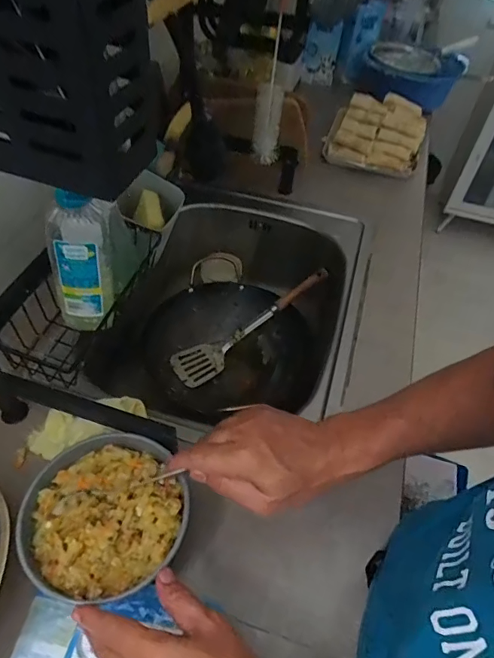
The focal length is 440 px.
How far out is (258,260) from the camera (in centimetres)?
99.9

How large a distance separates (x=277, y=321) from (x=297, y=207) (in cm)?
23.5

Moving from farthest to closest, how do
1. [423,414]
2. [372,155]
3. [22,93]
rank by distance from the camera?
[372,155]
[423,414]
[22,93]

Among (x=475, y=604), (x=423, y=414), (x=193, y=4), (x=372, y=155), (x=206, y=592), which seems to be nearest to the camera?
(x=475, y=604)

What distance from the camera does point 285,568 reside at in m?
0.476

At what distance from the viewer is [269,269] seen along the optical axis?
1.012 m

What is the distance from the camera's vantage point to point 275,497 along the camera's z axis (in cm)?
37.1

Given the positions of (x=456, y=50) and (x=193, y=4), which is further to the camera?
(x=456, y=50)

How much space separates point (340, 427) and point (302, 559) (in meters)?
0.181

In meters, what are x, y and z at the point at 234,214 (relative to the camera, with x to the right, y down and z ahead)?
(-0.025, -0.235, 0.908)

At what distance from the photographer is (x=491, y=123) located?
2.050 m

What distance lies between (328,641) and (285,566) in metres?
0.076

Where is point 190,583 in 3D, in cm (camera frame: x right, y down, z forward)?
(-5.8, 25.9, 45.3)

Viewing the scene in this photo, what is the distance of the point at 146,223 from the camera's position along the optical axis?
654 mm

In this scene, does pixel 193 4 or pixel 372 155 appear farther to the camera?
pixel 372 155

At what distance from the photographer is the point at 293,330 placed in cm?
88.6

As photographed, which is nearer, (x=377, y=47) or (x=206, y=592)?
(x=206, y=592)

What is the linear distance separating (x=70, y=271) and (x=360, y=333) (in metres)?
0.436

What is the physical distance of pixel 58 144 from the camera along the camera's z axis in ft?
0.666

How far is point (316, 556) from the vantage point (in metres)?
0.486

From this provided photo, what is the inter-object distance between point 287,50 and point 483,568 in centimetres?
117.1

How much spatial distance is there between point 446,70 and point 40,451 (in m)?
1.283

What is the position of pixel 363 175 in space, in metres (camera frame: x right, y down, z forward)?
(0.258, -0.342, 0.984)
